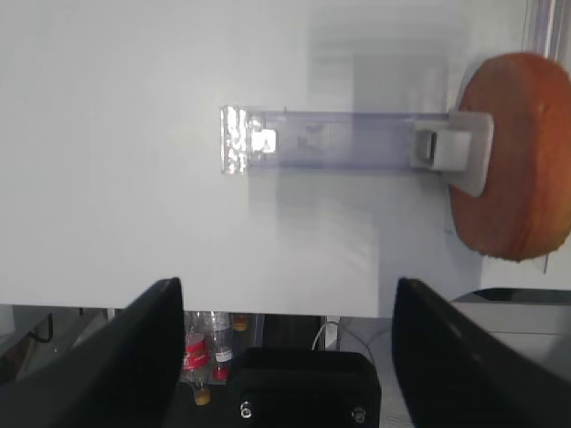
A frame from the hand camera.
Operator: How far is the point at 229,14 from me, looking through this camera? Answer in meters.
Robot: 0.241 meters
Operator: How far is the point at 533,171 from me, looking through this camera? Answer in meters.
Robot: 0.165 meters
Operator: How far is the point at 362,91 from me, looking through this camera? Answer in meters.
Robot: 0.249 meters
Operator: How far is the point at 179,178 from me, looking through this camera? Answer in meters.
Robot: 0.266 meters
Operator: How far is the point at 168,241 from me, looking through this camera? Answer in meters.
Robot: 0.277 meters
